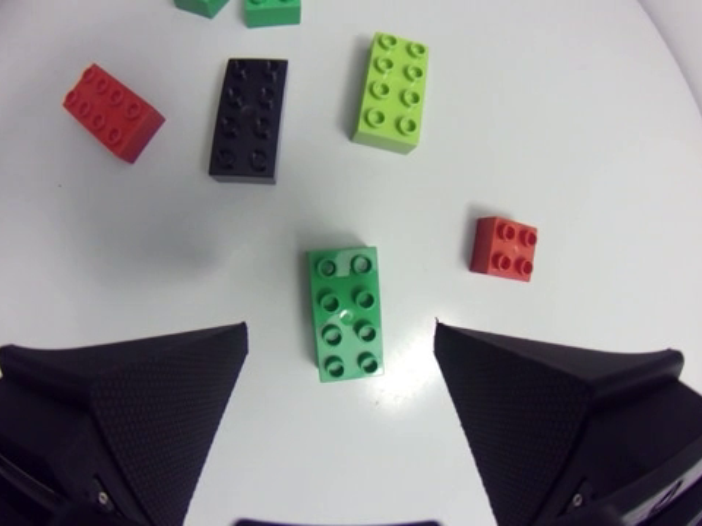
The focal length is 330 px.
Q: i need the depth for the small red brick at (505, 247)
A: Approximately 16.5 cm
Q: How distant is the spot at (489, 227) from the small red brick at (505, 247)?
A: Approximately 1.4 cm
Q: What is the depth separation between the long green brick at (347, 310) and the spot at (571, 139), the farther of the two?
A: Approximately 3.9 cm
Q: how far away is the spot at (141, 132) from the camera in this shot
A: Approximately 13.6 cm
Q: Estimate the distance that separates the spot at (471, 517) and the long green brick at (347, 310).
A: Approximately 21.9 cm
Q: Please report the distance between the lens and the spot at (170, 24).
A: Approximately 14.4 cm
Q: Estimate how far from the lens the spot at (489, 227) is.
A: Approximately 16.7 cm
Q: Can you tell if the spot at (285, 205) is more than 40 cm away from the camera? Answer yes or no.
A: No
